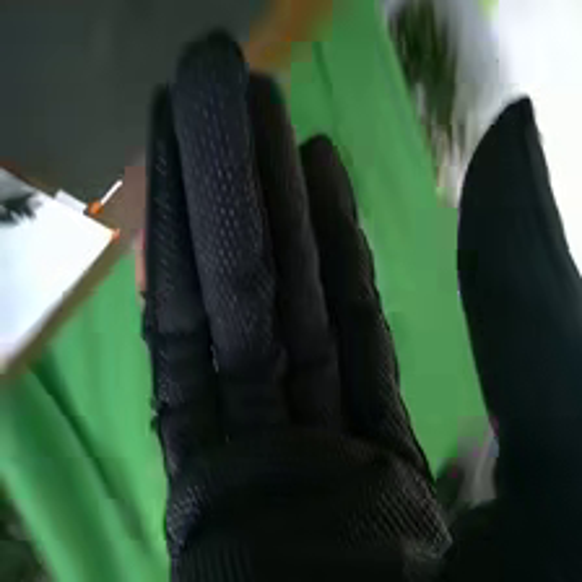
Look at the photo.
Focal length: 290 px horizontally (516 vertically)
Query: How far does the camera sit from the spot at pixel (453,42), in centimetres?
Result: 276.1 centimetres
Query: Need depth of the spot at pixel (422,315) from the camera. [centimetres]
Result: 116.3 centimetres
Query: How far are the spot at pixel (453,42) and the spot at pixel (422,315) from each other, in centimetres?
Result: 233.3 centimetres
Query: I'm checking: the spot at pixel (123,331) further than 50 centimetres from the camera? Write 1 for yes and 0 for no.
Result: 1
